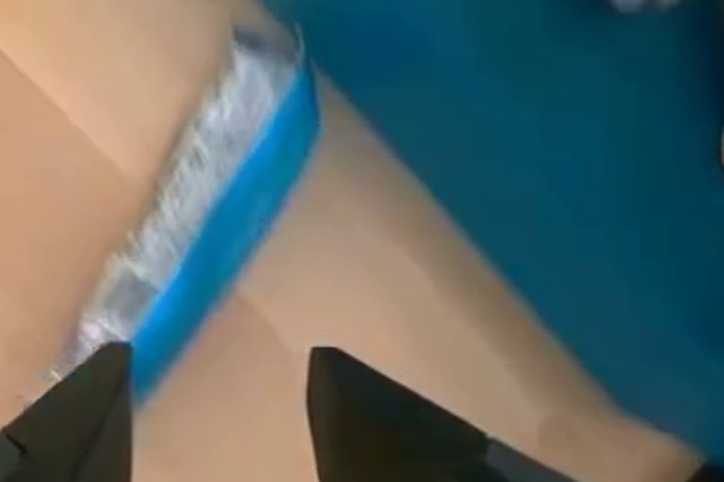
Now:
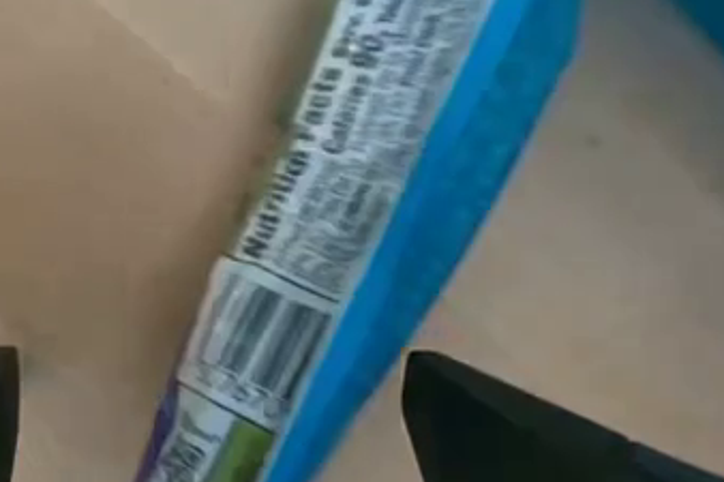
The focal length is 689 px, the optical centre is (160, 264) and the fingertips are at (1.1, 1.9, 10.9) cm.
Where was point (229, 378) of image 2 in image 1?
[107, 313]
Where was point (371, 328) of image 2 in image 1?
[182, 299]
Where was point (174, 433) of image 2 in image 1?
[80, 338]
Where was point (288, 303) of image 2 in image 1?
[147, 282]
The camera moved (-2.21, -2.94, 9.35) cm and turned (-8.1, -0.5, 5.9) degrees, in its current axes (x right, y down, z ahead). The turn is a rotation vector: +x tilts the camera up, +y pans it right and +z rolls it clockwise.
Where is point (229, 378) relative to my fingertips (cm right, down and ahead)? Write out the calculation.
Same point in image 1: (107, 313)
Lens distortion: small
Without the rotation = (107, 313) rotated by (8.1, 0.5, -5.9) degrees = (113, 220)
Disparity in y = 220 - 378 = -158 px
Pixels from centre = 220 - 264 = -44 px
Depth = (focal length * move down - pixels from centre * move ahead) / disparity = (689 * (-2.94) - (-44) * 9.35) / (-158) = (-2025.66 - (-411.4)) / (-158) = -1614.26 / (-158) = 10.2 cm
Right of the camera = (x - centre x) * depth / focal length = (229 - 160) * 10.2 / 689 = 1.0 cm
Down from the camera = (y - centre y) * depth / focal length = (378 - 264) * 10.2 / 689 = 1.7 cm
From the fingertips = (right, down, depth) - fingertips = (1.0, 1.7, 10.2) - (1.1, 1.9, 10.9) = (-0.1, -0.2, -0.7) cm
Would the fingertips close on that exact spot? yes
